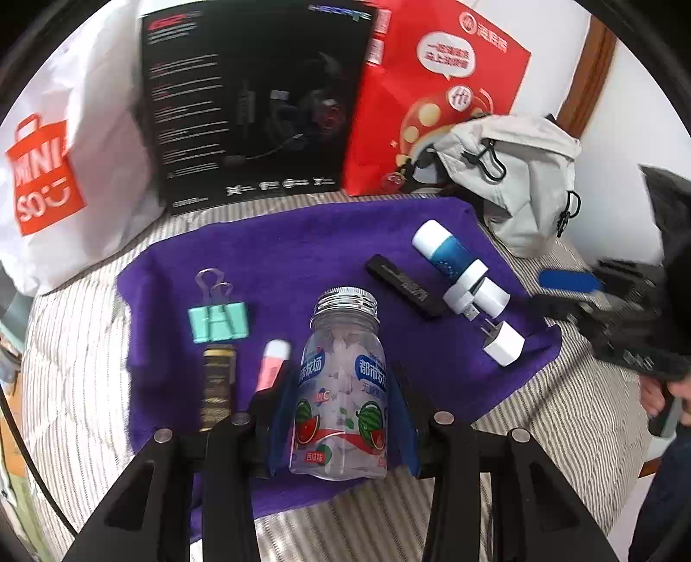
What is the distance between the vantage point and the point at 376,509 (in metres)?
0.138

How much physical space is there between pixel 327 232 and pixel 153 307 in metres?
0.165

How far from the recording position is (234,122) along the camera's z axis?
0.194 metres

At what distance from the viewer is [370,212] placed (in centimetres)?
24.9

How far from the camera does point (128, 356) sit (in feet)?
0.443

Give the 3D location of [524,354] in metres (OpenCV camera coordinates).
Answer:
(0.173, 0.052, 0.204)

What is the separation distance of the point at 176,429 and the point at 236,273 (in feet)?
0.442

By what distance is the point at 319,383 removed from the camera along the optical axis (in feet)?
0.307

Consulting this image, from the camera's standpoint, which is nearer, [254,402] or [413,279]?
[254,402]

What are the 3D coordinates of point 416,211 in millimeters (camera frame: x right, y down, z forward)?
(81, -95, 267)

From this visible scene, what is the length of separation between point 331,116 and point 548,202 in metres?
0.261

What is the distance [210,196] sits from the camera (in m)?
0.254

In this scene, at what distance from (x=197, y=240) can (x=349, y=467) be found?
0.201 m

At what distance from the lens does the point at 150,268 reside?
0.173m

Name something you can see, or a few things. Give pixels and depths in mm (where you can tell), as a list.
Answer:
- black box (259, 104): 188 mm
- pink tube (272, 363)
- mint binder clip (218, 322): 178 mm
- dark gold-lettered battery (218, 385): 157 mm
- clear plastic bottle (341, 389)
- fuzzy purple towel (302, 242): 237 mm

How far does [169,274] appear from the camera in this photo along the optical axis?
186 mm

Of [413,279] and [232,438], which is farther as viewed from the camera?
[413,279]

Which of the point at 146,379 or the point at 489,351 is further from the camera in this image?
the point at 489,351
